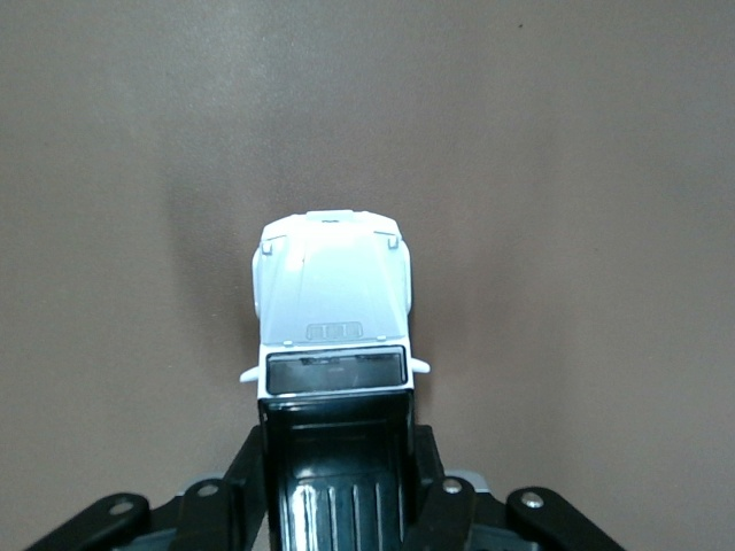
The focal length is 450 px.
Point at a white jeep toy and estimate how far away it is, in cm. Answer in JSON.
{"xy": [331, 300], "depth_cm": 13.4}
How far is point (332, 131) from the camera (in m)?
0.16
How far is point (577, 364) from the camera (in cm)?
17.9
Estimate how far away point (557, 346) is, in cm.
17.7
